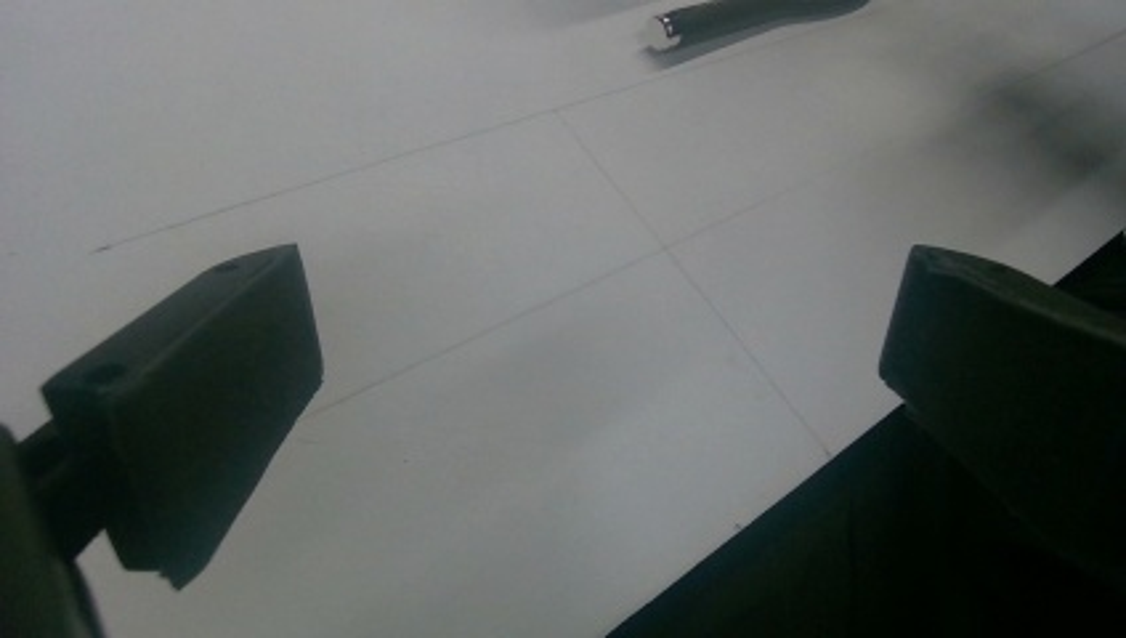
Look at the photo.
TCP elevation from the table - 10.6 centimetres
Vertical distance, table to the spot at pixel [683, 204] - 0.0 centimetres
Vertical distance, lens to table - 19.5 centimetres
